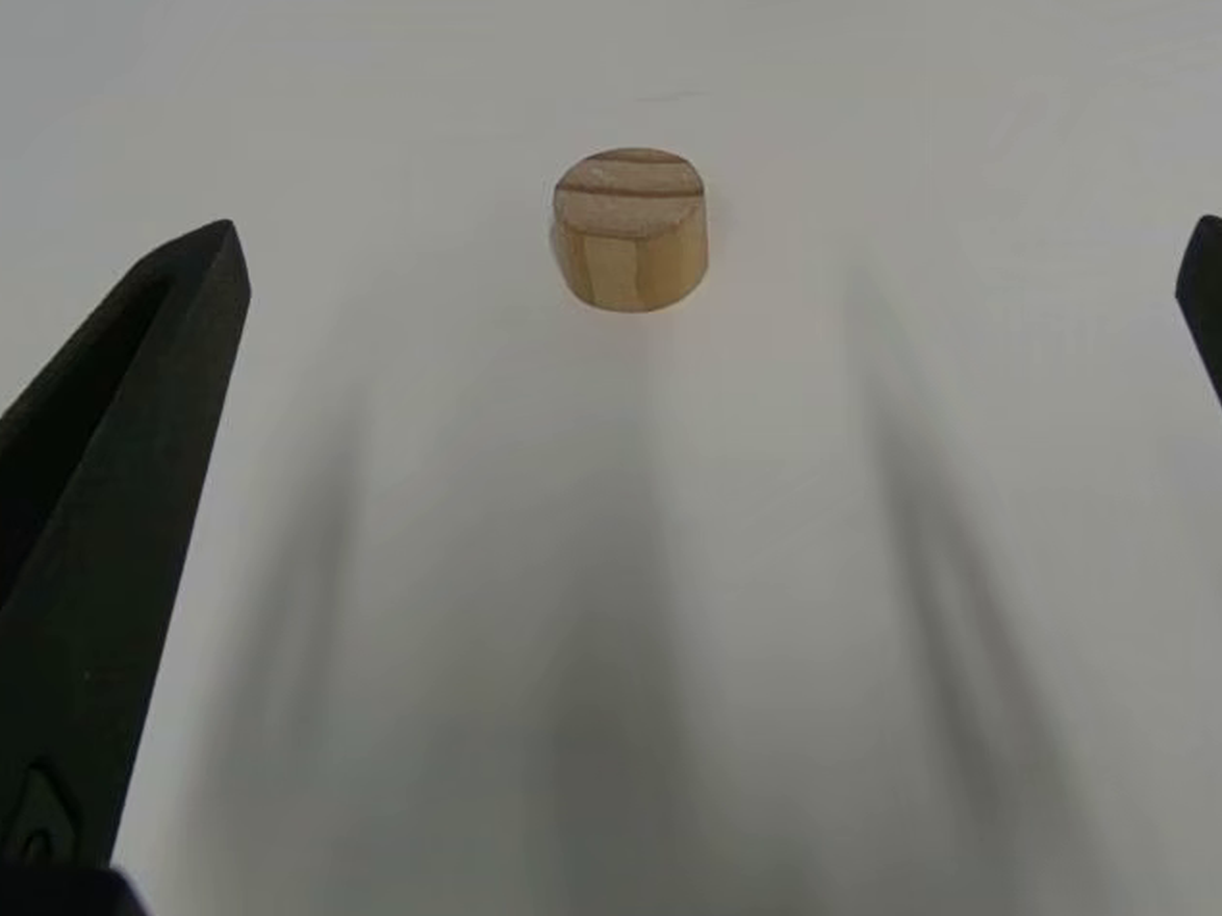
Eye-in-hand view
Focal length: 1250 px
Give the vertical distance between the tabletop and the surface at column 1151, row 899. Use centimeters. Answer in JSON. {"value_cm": 0.0}
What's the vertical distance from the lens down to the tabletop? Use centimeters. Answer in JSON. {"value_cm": 18.0}
